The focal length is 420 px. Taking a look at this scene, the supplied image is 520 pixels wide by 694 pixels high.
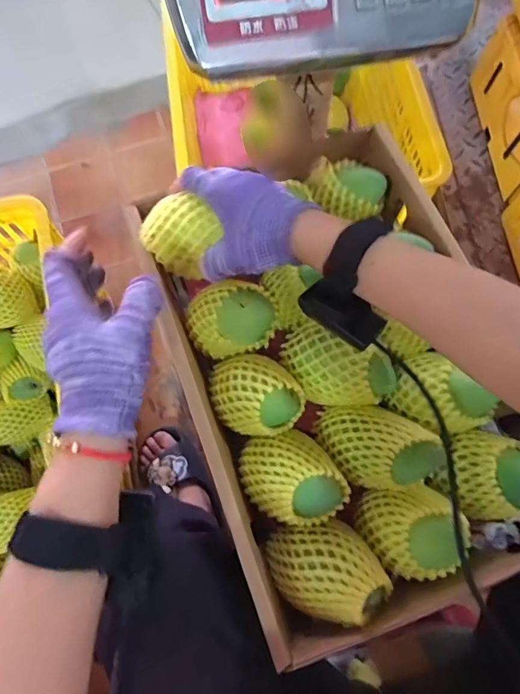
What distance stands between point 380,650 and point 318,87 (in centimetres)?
58.7

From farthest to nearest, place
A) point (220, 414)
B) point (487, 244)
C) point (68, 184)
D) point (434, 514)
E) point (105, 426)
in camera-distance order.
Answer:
1. point (68, 184)
2. point (487, 244)
3. point (220, 414)
4. point (434, 514)
5. point (105, 426)

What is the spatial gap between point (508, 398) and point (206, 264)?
24.3 centimetres

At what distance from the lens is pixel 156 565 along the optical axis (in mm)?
283

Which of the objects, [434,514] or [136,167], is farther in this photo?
[136,167]

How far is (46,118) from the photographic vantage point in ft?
3.236

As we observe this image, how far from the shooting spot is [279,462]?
0.345 meters

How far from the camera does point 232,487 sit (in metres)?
0.327

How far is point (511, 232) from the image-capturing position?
66.9cm

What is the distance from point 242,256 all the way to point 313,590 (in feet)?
0.855

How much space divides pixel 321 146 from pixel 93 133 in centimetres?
77.3

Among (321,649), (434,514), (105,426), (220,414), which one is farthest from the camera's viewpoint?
(220,414)

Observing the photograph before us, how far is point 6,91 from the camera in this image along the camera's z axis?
6.577 feet

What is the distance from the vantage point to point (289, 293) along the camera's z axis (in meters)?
0.391

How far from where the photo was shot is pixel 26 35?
185.6 centimetres

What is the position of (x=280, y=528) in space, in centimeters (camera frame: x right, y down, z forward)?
(1.8, 15.6, 35.8)

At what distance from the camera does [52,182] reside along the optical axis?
0.986m

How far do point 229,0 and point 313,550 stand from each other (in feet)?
1.397

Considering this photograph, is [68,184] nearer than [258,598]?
No

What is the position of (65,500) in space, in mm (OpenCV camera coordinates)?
(-106, 83, 228)

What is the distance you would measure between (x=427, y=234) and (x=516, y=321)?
171 millimetres

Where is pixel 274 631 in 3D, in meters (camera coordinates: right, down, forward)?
(0.010, 0.201, 0.296)

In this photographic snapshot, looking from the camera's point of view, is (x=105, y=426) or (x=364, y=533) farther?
(x=364, y=533)
